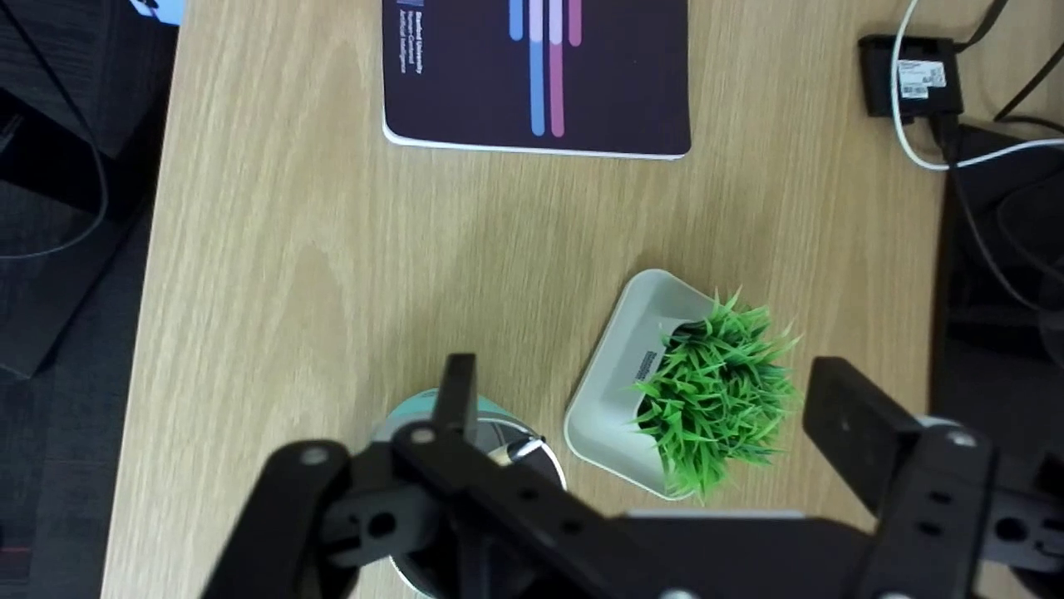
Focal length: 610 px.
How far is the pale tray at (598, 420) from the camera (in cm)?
41.1
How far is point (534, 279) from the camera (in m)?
0.40
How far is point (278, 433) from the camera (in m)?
0.35
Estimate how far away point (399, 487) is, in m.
0.11
